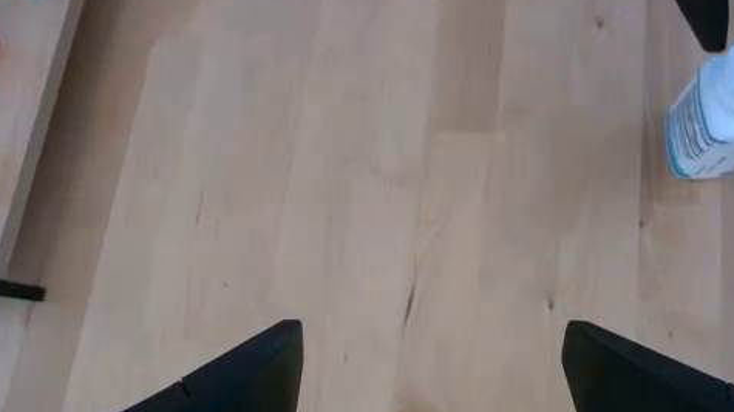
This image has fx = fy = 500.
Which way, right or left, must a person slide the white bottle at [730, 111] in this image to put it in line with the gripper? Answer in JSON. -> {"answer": "left"}
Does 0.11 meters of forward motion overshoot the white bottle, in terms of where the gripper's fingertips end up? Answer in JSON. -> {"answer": false}
